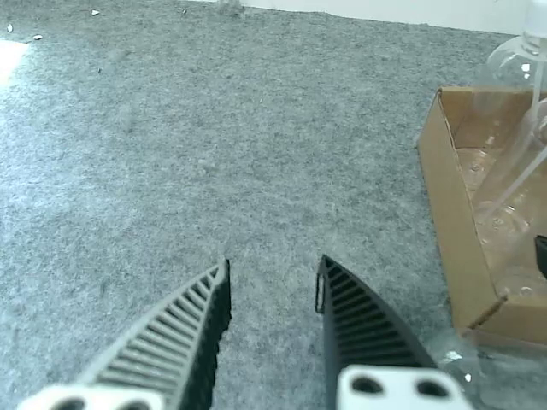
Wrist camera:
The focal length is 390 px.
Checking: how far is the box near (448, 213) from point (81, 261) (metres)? 0.216 m.
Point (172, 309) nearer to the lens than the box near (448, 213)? Yep.
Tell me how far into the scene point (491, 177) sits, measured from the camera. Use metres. 0.236 m.
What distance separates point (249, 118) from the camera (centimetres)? 28.8 cm.
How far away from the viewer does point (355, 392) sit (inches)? 3.0 in.
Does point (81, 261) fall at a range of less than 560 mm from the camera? Yep.
